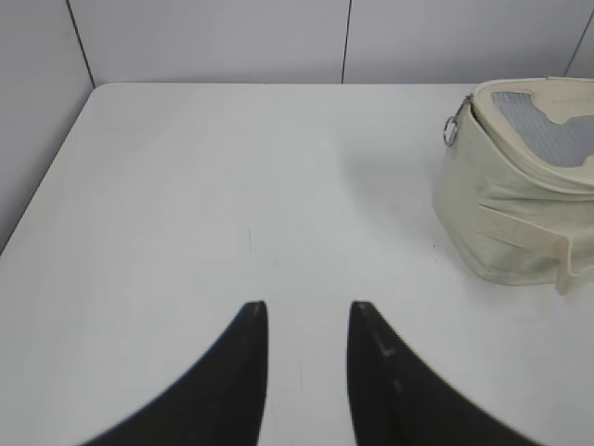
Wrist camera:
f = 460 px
From the look of it, pixel (408,285) is 422 millimeters from the camera.
Measured from the camera, pixel (175,287) is 417 millimeters away.
In this image, pixel (191,134) is behind pixel (152,226) by roughly 115 millimeters.
From the look of it, pixel (430,329) is 391 millimeters from the camera.
In this image, pixel (357,41) is behind pixel (296,179) by roughly 167 millimeters.
